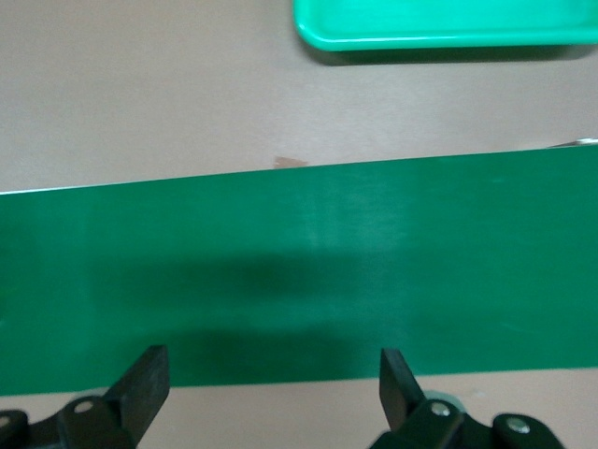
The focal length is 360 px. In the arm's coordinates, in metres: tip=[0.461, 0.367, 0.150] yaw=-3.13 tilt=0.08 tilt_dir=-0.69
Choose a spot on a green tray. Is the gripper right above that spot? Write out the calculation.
Green tray: pixel (334, 25)
Where the gripper would land: (292, 305)
Error right in the picture ≈ 0.033 m
Error up in the picture ≈ 0.215 m
Picture right, in the arm's axes = (cos(yaw), sin(yaw)) = (cos(-3.13), sin(-3.13)) = (-1.000, -0.012)
Picture up, in the arm's axes = (-sin(yaw), cos(yaw)) = (0.012, -1.000)
Move = error right × picture right + error up × picture up = 0.033 × (-1.000, -0.012) + 0.215 × (0.012, -1.000) = (-0.030, -0.215) m
Target = tip + move = (0.461, 0.367) + (-0.030, -0.215) = (0.431, 0.152) m
Distance to move = √((-0.030)² + (-0.215)²) = 0.217 m
Lined up (within 0.02 m)? 0.217 ≥ 0.02, so no
